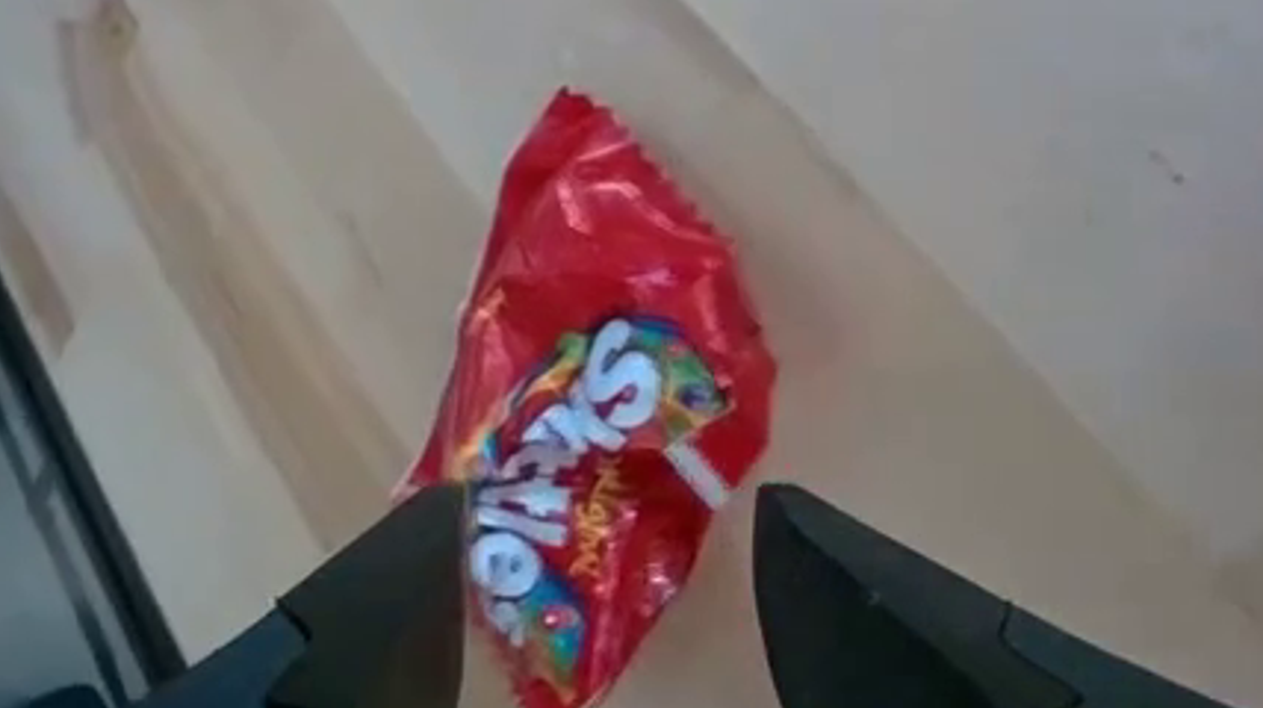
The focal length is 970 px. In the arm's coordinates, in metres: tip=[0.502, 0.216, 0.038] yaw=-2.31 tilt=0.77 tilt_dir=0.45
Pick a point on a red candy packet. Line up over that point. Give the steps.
Red candy packet: at (603, 414)
Going straight down, the gripper lands at: (722, 509)
Error right in the image ~ -0.016 m
Error up in the image ~ 0.011 m
Image right, in the arm's axes = (cos(yaw), sin(yaw)) = (cos(-2.31), sin(-2.31)) = (-0.674, -0.739)
Image up, in the arm's axes = (-sin(yaw), cos(yaw)) = (0.739, -0.674)
Move = error right * image right + error up * image up = -0.016 * (-0.674, -0.739) + 0.011 * (0.739, -0.674) = (0.019, 0.004) m
Goal = tip + move = (0.502, 0.216) + (0.019, 0.004) = (0.521, 0.220) m
Length of the move = sqrt(0.019**2 + 0.004**2) = 0.019 m
Already lined up (within 0.02 m)? 0.019 < 0.02, so yes
